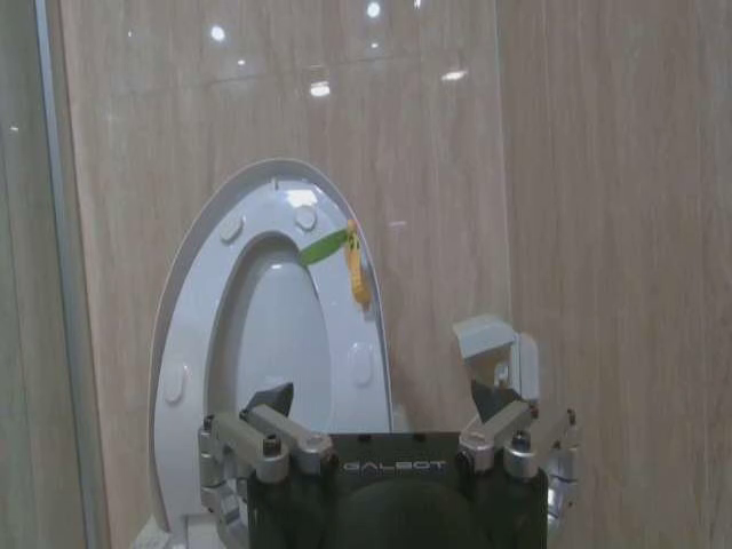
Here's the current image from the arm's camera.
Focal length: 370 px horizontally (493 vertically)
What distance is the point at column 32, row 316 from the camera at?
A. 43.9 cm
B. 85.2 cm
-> B.
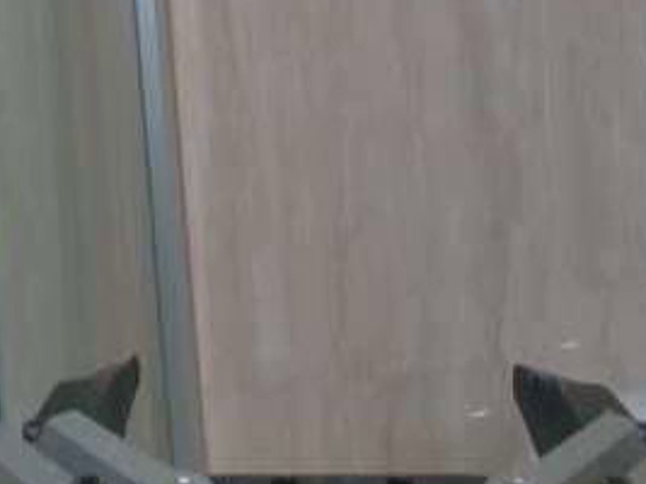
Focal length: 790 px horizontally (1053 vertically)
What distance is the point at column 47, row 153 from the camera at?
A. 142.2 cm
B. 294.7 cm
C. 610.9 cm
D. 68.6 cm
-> D.
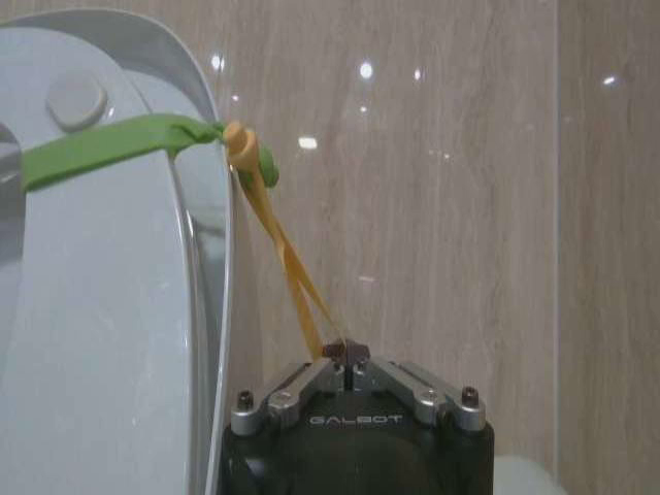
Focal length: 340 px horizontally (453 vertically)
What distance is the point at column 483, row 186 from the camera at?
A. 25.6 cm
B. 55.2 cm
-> B.
